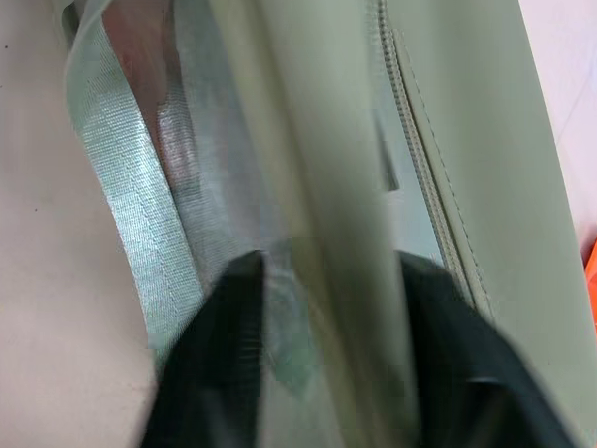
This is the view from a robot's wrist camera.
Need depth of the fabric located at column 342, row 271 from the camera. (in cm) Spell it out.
Seven centimetres
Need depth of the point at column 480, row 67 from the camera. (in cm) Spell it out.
Nine centimetres
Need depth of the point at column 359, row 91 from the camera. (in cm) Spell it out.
Eight centimetres
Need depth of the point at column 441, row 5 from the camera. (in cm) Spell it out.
Nine centimetres
